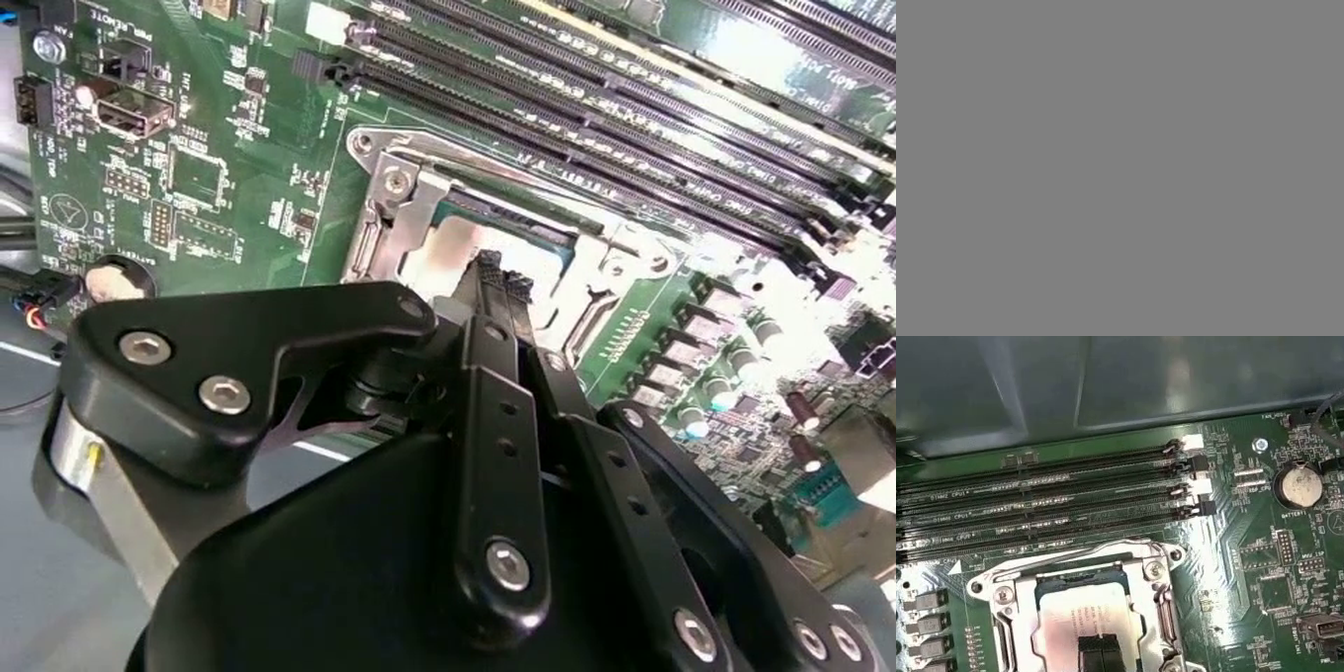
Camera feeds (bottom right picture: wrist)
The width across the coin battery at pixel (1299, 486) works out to 2.3 centimeters.
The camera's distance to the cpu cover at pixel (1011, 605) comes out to 17.7 centimeters.
